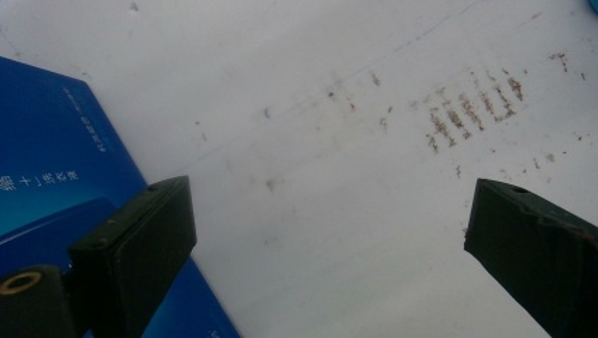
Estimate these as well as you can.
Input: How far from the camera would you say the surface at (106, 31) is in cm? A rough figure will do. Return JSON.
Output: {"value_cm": 21}
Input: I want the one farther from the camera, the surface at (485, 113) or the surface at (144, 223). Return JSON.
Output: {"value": "surface at (485, 113)"}
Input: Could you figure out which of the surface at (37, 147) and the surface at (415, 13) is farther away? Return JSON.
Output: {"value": "surface at (415, 13)"}
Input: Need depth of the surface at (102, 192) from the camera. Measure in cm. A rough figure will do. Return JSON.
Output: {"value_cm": 17}
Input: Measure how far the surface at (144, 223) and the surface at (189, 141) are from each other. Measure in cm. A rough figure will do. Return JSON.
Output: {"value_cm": 16}
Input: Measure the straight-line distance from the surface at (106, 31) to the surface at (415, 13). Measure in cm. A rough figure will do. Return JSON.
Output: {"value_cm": 21}
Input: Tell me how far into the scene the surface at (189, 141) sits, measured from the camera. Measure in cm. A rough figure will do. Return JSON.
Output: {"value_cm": 22}
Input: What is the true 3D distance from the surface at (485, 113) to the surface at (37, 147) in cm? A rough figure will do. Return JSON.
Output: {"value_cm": 27}
